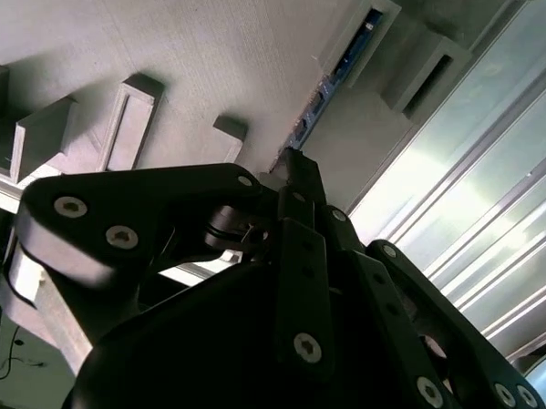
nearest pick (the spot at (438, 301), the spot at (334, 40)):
the spot at (438, 301)
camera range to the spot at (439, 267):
24.5 centimeters
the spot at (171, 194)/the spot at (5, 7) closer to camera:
the spot at (171, 194)
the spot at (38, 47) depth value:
17.1 centimeters
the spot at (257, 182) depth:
11.8 centimeters
